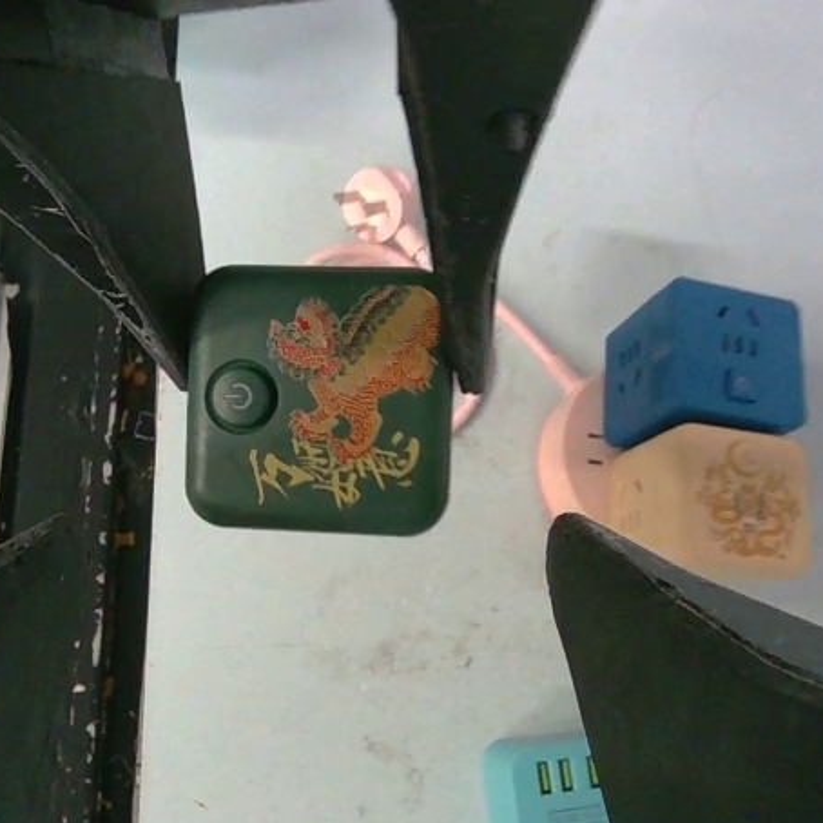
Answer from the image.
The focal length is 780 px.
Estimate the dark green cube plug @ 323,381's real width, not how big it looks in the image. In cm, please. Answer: 5
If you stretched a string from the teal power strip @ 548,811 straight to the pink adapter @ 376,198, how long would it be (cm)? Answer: 29
